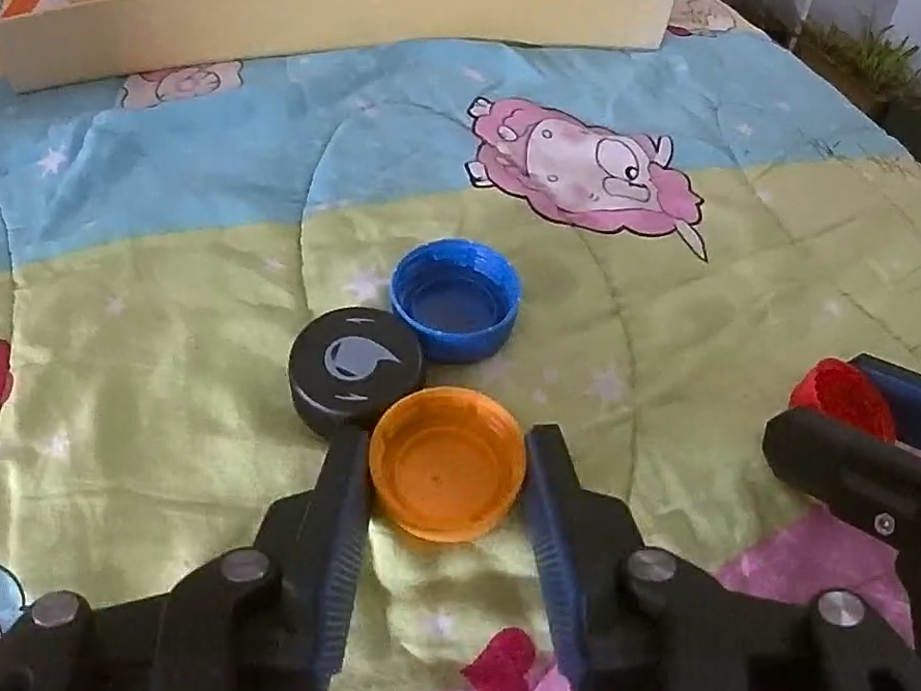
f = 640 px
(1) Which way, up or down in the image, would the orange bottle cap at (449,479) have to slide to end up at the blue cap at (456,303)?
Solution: Up
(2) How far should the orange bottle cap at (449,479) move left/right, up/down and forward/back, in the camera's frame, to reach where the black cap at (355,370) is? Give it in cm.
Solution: 1.9 cm left / 2.0 cm up / 1.1 cm forward
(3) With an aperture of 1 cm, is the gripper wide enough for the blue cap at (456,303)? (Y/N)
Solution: N
